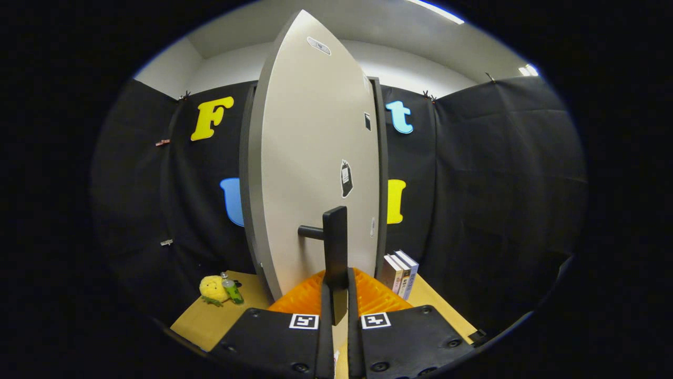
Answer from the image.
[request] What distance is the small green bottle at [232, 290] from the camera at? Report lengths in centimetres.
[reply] 49.4 cm
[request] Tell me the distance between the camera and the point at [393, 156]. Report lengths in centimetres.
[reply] 107.6 cm
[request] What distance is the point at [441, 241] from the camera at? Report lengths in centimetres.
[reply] 108.6 cm
